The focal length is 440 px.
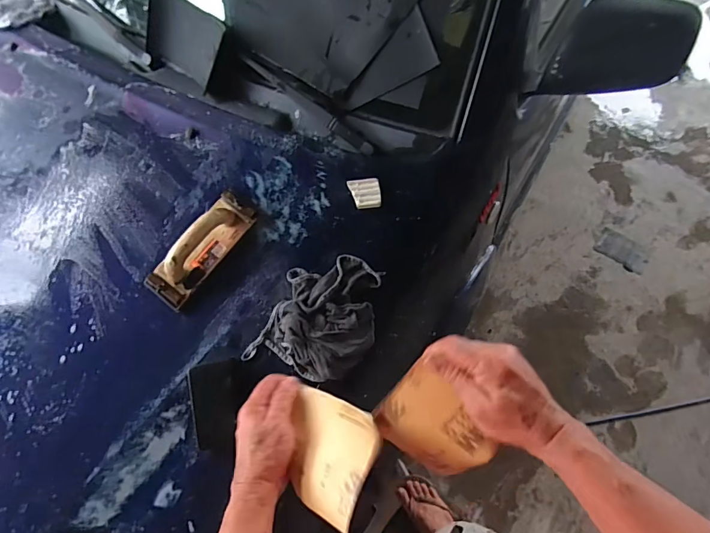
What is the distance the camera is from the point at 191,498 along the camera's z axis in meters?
0.71

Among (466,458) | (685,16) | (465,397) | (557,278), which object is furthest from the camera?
(557,278)

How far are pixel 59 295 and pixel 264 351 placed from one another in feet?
1.34

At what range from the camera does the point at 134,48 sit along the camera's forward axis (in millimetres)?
1060

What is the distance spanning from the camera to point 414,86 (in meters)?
0.86

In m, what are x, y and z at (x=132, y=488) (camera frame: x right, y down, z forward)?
(-0.369, 0.367, 0.723)

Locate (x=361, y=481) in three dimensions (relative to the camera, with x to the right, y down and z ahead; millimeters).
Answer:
(6, 212, 432)

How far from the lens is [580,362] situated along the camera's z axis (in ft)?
6.57

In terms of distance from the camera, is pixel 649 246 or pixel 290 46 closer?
pixel 290 46

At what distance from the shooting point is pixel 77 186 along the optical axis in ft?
2.92

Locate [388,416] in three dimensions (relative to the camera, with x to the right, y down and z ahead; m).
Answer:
(0.035, 0.160, 0.463)

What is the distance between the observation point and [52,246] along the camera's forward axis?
852 mm

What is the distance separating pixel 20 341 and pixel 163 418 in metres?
0.32

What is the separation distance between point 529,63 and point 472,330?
54.71 inches

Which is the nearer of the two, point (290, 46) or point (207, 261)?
point (207, 261)

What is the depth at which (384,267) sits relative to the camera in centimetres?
77.9

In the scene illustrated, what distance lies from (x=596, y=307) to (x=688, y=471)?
2.484 feet

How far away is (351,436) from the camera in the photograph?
0.46 meters

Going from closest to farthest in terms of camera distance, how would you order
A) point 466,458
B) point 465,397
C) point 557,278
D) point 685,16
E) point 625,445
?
point 465,397, point 466,458, point 685,16, point 625,445, point 557,278

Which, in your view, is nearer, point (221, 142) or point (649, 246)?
point (221, 142)

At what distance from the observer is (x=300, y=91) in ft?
2.97

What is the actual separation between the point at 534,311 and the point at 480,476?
782 millimetres

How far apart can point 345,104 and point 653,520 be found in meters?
0.80
